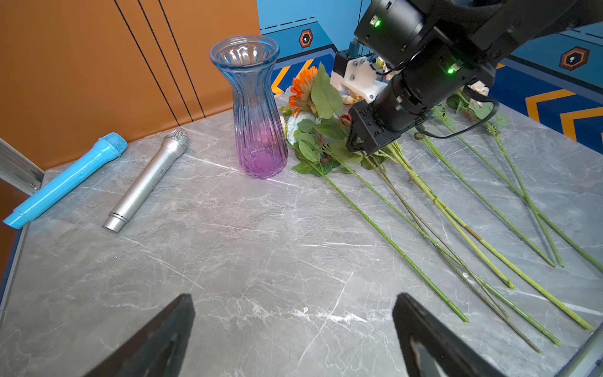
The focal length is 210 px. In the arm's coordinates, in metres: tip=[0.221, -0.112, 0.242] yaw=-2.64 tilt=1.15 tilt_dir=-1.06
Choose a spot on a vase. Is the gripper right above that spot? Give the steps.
Vase: at (243, 57)
Going straight down, the gripper lands at: (299, 346)
Offset right in the picture ≈ -0.081 m
Offset up in the picture ≈ 0.333 m
Picture right, in the arm's axes = (cos(yaw), sin(yaw)) = (cos(-2.64), sin(-2.64)) = (-0.877, -0.481)
Picture up, in the arm's axes = (-sin(yaw), cos(yaw)) = (0.481, -0.877)
Move = offset right * picture right + offset up * picture up = -0.081 * (-0.877, -0.481) + 0.333 * (0.481, -0.877) = (0.231, -0.253) m
New position = tip + move = (0.221, -0.112) + (0.231, -0.253) = (0.452, -0.365) m
Distance to move = sqrt(0.231^2 + (-0.253)^2) = 0.343 m
Lined up (within 0.02 m)? 0.343 >= 0.02, so no
